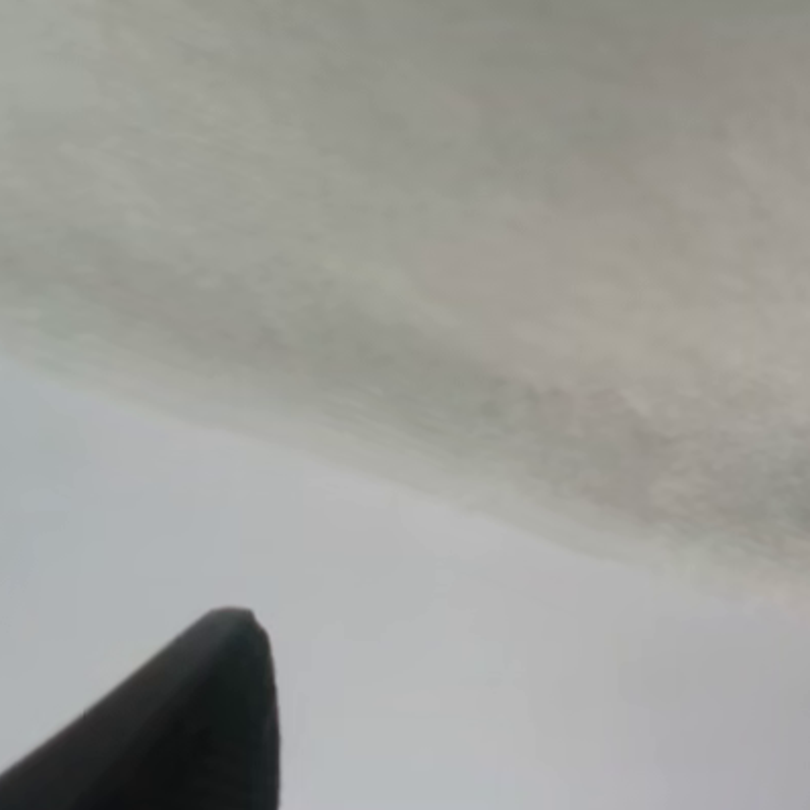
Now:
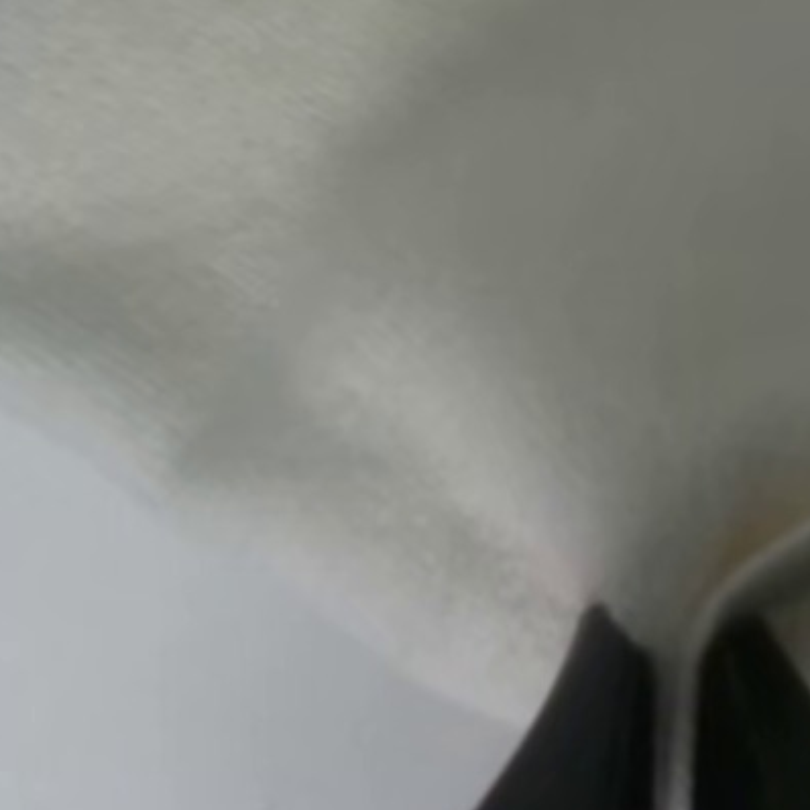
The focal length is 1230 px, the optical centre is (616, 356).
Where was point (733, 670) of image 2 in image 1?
on the gripper
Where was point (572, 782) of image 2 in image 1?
on the gripper
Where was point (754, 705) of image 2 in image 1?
on the gripper
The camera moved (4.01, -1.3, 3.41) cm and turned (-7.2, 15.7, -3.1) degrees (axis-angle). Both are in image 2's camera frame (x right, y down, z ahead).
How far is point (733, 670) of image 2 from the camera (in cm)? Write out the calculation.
Same point in image 1: it moves with the camera, so can't triangulate
Depth ≈ 10.3 cm
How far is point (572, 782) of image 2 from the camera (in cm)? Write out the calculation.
Same point in image 1: it moves with the camera, so can't triangulate
Depth ≈ 8.7 cm
